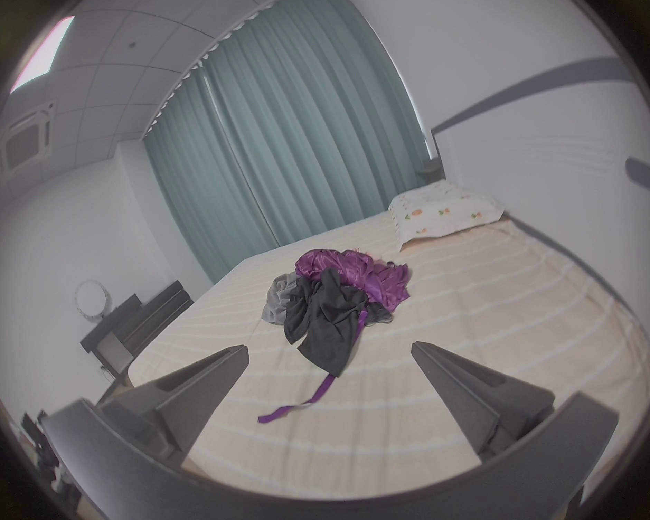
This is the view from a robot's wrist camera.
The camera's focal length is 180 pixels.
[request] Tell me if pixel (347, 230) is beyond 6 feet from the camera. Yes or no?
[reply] No
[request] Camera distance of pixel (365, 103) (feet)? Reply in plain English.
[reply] From the look of it, pixel (365, 103) is 3.8 feet from the camera.
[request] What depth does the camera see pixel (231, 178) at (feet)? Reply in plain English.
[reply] Measured from the camera, pixel (231, 178) is 5.7 feet away.
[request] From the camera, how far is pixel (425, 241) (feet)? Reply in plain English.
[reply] Pixel (425, 241) is at a depth of 2.1 feet.
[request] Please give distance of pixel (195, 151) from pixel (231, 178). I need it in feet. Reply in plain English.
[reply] The real-world distance between pixel (195, 151) and pixel (231, 178) is approximately 2.2 feet.
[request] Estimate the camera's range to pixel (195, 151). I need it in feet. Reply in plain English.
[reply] Looking through the camera, pixel (195, 151) is about 5.4 feet away.
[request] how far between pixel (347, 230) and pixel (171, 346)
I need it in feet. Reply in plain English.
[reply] The actual distance between pixel (347, 230) and pixel (171, 346) is close to 4.2 feet.
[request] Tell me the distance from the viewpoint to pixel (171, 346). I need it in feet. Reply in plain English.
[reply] The camera sees pixel (171, 346) at a depth of 2.3 feet.
